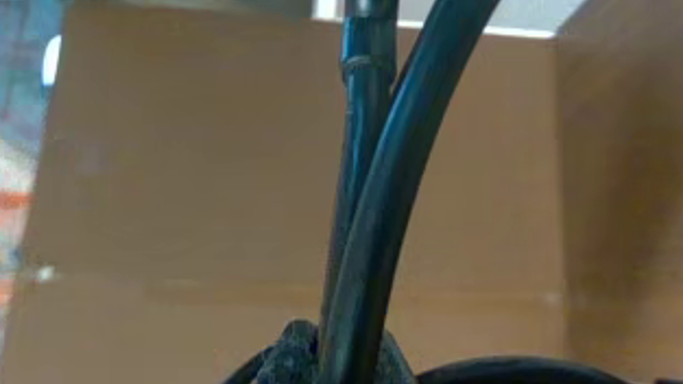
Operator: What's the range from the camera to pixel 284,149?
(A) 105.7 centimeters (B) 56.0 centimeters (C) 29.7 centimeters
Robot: A
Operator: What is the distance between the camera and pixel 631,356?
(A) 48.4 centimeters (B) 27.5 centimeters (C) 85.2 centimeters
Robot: C
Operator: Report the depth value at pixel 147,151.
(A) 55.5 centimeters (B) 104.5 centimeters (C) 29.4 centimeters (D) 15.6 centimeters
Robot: B
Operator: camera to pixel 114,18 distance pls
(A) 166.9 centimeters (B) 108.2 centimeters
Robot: B
